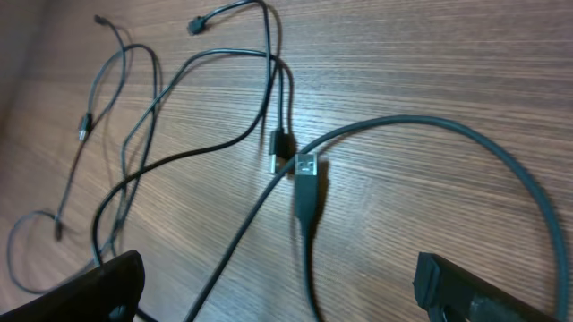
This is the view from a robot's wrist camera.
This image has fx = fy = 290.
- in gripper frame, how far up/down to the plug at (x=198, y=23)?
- up 3.0 in
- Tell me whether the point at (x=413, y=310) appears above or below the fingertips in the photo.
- below
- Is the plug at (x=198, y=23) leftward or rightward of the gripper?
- left
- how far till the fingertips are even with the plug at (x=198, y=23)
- 8.7 in
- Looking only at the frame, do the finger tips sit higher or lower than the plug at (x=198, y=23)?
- lower
